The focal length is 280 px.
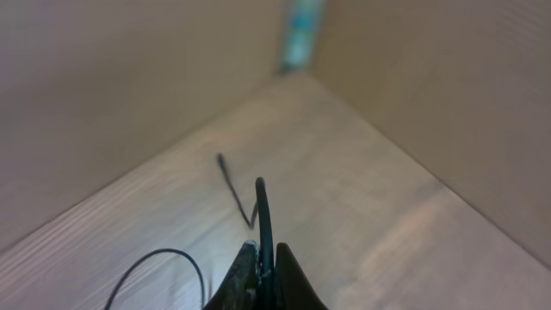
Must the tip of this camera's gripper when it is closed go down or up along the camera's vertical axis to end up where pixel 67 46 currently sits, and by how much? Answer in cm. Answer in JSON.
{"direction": "up", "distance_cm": 14.4}

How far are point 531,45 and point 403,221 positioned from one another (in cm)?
30.0

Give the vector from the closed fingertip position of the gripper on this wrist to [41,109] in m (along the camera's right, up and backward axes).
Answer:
(-0.256, 0.083, -0.211)

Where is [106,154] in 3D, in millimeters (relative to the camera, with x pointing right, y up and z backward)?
(-253, -2, -421)

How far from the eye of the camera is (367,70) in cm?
51.7

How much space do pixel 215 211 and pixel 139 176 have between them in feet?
0.48

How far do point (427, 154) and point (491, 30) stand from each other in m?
0.25

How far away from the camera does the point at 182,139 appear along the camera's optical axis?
0.52m

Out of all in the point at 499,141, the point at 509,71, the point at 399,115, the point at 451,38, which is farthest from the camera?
the point at 399,115

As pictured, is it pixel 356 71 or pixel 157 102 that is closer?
pixel 157 102

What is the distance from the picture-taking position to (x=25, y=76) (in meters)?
0.27

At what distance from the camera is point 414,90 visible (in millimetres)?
467

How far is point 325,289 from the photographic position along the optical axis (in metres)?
0.42

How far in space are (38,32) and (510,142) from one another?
0.59 m

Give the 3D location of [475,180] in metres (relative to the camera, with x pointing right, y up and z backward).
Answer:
(0.353, -0.047, -0.482)

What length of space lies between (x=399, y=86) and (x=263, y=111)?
257mm

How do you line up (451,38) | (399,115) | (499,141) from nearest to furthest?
(451,38) → (499,141) → (399,115)

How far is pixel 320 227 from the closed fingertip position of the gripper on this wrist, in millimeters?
386

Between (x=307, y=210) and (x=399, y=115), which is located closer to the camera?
(x=307, y=210)

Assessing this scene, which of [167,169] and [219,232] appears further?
[167,169]

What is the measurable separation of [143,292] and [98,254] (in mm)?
92

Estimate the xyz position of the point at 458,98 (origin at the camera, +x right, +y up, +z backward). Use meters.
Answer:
(0.280, 0.083, -0.418)

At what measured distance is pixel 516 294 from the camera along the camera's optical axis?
0.43 meters

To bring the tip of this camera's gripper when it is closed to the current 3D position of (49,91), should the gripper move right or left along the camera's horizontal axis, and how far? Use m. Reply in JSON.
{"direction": "left", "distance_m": 0.242}

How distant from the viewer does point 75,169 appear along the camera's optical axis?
39.7cm

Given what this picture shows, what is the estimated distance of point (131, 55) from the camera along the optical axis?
337 millimetres

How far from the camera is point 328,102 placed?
0.60m
